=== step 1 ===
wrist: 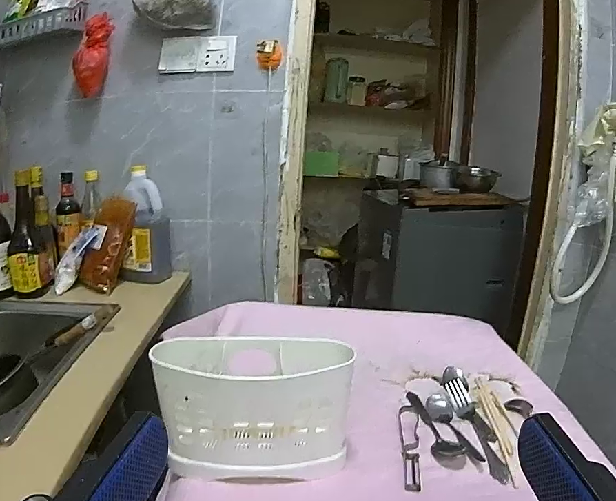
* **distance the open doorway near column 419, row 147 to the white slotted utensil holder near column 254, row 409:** 212.2 cm
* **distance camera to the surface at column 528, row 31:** 133.6 cm
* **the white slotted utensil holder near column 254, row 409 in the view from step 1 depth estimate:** 34.5 cm
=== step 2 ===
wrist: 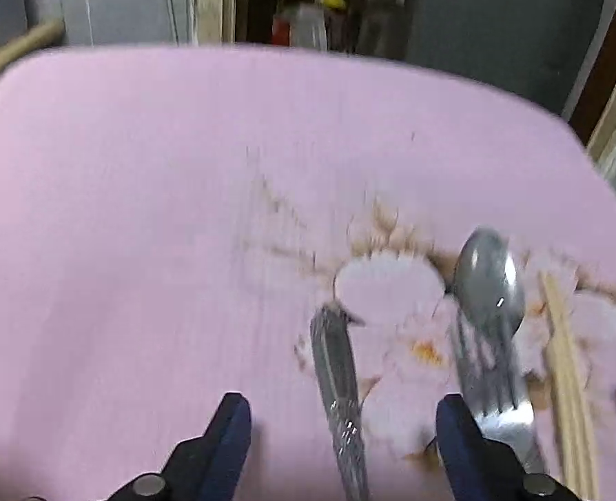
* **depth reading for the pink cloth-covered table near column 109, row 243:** 19.2 cm
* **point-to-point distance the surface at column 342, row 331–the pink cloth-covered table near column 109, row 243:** 12.0 cm
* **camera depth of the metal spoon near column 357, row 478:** 12.8 cm
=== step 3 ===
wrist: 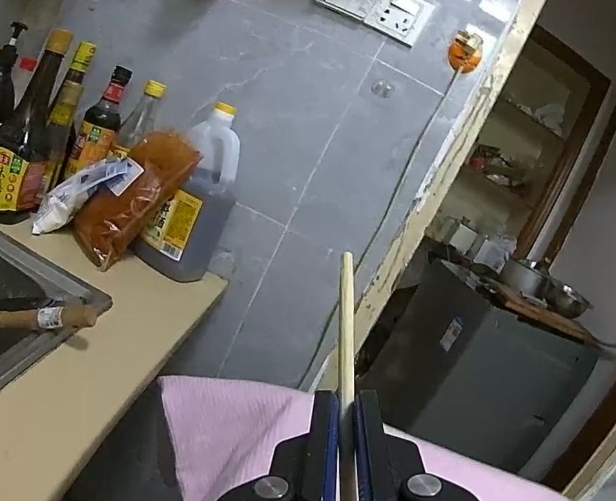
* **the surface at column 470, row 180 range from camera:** 195.7 cm
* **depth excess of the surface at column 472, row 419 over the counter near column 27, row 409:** 86.2 cm
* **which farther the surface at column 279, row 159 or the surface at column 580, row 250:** the surface at column 580, row 250
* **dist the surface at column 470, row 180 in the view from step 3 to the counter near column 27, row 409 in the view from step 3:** 203.4 cm
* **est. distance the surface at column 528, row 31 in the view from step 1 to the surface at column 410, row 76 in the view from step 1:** 90.4 cm
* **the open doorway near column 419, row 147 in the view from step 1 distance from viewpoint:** 223.5 cm
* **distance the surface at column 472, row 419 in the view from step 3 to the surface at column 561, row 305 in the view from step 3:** 47.2 cm
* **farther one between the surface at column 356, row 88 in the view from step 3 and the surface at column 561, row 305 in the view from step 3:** the surface at column 561, row 305 in the view from step 3
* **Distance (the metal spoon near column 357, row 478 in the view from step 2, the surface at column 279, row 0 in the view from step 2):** 155.9 cm
